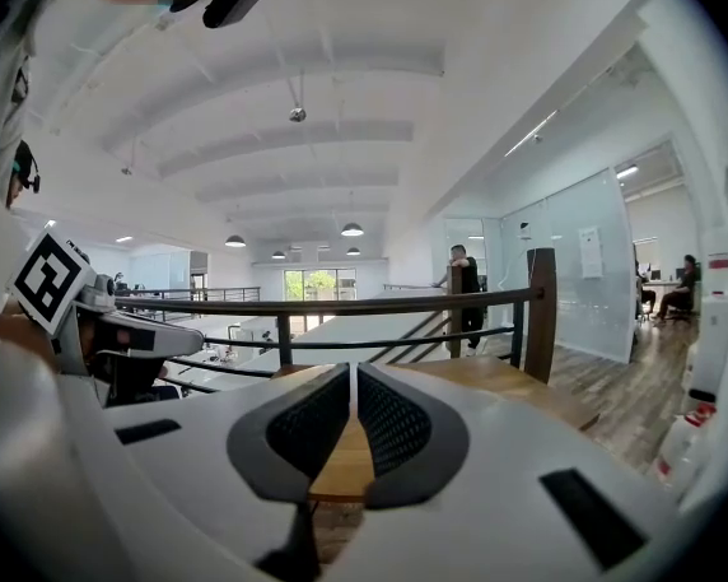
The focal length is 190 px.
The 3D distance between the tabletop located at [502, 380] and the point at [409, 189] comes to 3.87 meters.
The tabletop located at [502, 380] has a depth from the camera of 0.62 meters.
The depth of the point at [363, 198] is 4.99 meters.
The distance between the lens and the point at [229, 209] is 4.79 meters.
